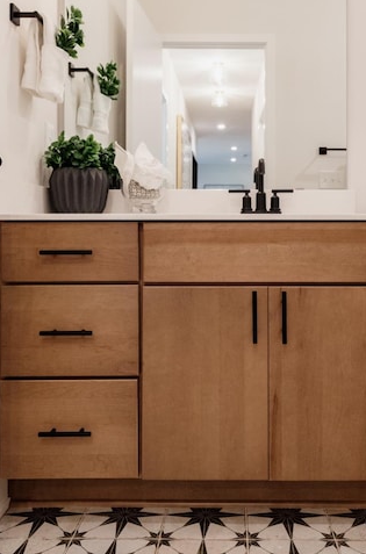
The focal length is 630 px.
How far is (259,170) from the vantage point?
215 cm

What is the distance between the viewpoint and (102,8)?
227 centimetres

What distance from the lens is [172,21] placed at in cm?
226

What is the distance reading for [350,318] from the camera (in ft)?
5.76

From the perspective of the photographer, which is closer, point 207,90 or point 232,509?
point 232,509

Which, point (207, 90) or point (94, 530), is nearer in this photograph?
point (94, 530)

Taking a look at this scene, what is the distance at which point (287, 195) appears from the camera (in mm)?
2293

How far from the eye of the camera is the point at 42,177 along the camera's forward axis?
2188 millimetres

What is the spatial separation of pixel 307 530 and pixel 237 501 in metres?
0.23

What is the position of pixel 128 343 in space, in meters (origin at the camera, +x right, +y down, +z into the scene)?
(-0.15, 0.18, 1.80)

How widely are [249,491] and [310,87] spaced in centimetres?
142

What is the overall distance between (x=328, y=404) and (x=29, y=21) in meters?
1.50

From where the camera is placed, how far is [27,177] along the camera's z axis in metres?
2.03

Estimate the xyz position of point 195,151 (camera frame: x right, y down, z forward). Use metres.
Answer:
(0.05, -0.48, 2.34)

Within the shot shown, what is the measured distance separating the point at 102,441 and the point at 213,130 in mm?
1157

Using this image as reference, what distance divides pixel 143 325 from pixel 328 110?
1112mm

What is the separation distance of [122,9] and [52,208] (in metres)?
0.79

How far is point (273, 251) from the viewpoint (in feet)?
5.76

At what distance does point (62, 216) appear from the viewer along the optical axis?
1.78m

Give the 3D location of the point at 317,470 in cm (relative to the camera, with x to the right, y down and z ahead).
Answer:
(38, 54, 179)

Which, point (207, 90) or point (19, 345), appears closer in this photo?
point (19, 345)
